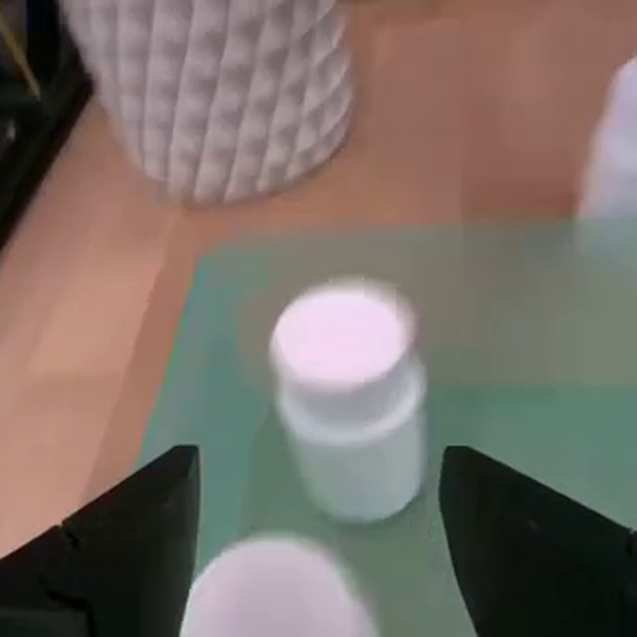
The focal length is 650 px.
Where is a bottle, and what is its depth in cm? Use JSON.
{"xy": [349, 371], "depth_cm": 16.1}
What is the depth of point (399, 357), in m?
0.161
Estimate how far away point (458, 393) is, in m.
0.228
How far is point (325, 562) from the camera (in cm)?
13.0
